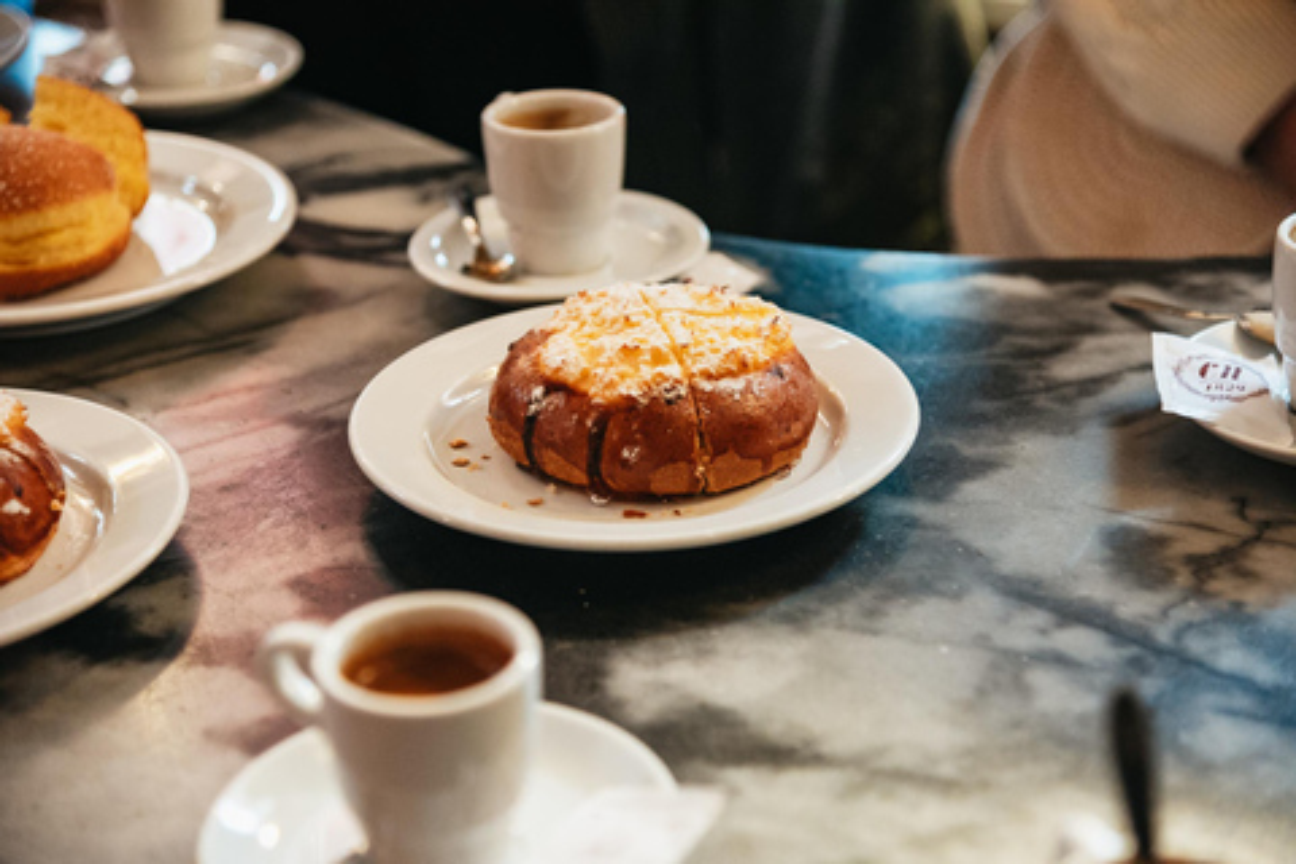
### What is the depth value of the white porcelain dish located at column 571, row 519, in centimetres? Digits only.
63.7

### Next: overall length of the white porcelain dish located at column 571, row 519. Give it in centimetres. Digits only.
18.0

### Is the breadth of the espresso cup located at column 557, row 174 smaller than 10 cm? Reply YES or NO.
YES

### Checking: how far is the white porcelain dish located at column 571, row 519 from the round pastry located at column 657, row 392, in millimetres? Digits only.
48

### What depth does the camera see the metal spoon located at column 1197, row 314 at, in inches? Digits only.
30.5

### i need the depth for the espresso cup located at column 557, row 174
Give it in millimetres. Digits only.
803

